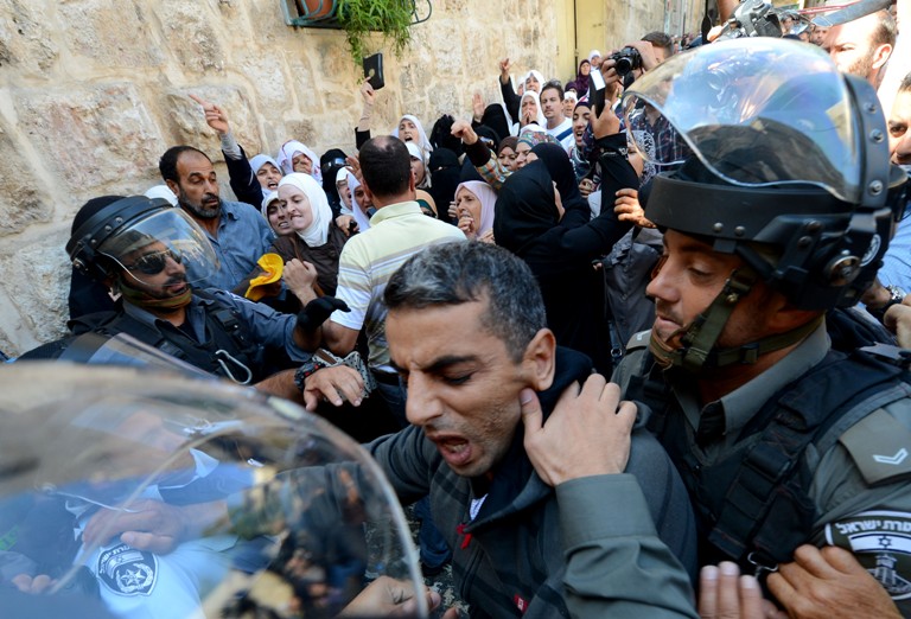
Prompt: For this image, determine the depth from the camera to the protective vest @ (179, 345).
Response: Estimated at 112.0 centimetres.

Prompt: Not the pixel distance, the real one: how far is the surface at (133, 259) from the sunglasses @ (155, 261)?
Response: Straight line: 3.9 centimetres.

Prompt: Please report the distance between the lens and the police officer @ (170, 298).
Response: I'd estimate 113.9 centimetres.

